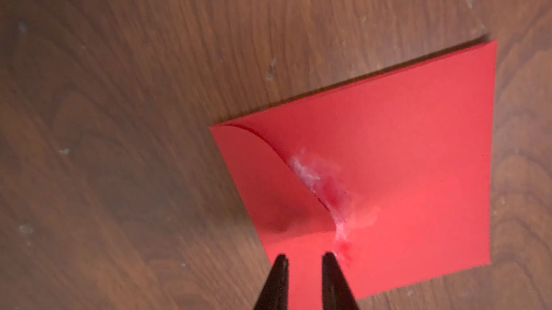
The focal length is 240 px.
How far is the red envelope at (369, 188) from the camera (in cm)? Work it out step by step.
Actual size ~ 11.0 cm
Edge pixels: (254, 224), (490, 152)
Size in pixels = sqrt((490 - 254)**2 + (224 - 152)**2) = 247 px
Distance = focal length * actual size / size in pixels = 240 * 11.0 / 247 = 10.7 cm
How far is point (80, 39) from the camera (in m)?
0.081
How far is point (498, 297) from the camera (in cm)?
14.1
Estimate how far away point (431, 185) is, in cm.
10.8
